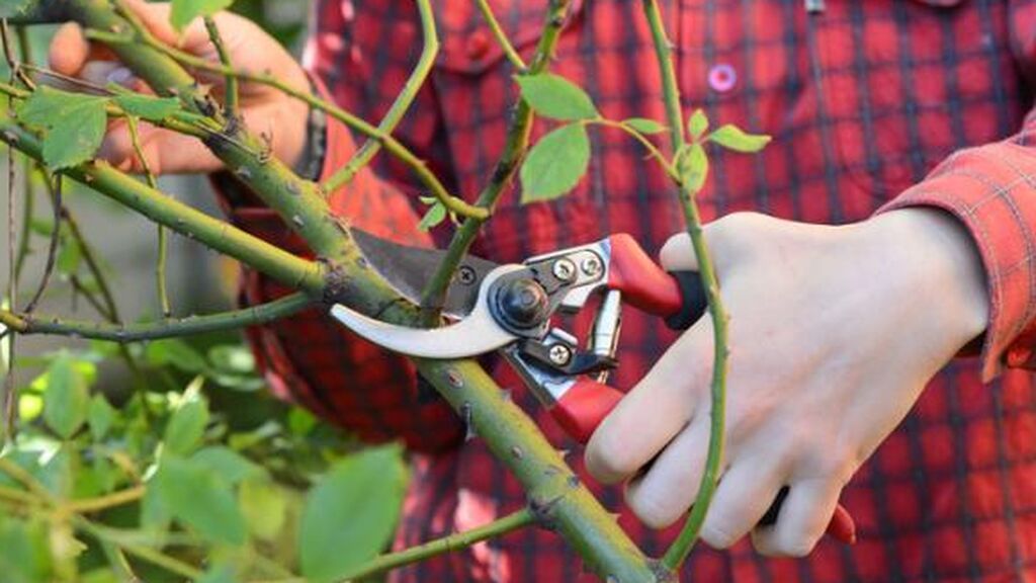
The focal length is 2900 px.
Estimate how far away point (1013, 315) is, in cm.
106.5
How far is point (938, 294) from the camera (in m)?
1.036
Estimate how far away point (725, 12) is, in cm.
137.7
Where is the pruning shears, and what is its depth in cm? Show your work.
Pixel: (530, 316)
Opposite edges: (364, 257), (850, 518)
Apparent size = √((850 - 364)² + (518 - 257)²) = 552 px
Real size ≈ 20.0 cm
Depth = focal length · real size / apparent size = 2900 · 20.0 / 552 = 105.1 cm
